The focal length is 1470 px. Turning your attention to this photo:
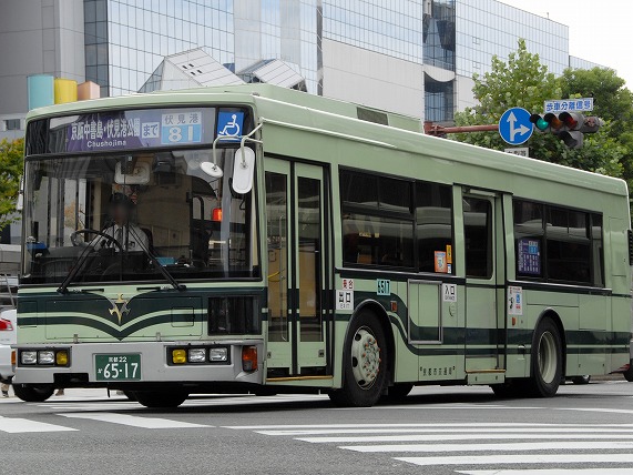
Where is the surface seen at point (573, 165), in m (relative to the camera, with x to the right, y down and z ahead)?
(7.58, -2.11, 43.19)

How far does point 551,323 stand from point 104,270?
8135 mm

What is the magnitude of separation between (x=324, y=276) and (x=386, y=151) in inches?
84.5

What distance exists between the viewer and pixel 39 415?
46.6 ft

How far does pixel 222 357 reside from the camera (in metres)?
13.9

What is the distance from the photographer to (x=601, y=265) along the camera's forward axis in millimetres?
21826

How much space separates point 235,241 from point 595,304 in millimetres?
9144

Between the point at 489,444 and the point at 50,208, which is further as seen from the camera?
the point at 50,208

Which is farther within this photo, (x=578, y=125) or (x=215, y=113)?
(x=578, y=125)

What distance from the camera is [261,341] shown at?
1404 centimetres

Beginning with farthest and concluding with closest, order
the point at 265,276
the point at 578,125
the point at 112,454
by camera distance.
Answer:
the point at 578,125 → the point at 265,276 → the point at 112,454

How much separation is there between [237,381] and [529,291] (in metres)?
6.86

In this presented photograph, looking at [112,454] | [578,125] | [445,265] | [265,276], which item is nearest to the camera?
[112,454]

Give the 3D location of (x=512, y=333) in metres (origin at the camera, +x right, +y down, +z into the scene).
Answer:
(2.57, 1.26, 19.21)

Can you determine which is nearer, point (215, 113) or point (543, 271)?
point (215, 113)

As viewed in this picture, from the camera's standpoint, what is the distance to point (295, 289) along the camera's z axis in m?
14.7

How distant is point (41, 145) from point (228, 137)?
209 centimetres

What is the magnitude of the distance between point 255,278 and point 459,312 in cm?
451

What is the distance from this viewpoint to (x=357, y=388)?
15.6m

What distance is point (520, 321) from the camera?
63.4 ft

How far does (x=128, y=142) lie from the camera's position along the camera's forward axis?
14.5 metres

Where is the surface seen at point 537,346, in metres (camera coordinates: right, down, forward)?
(2.99, 1.48, 19.87)

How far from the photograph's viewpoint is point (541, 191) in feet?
66.8
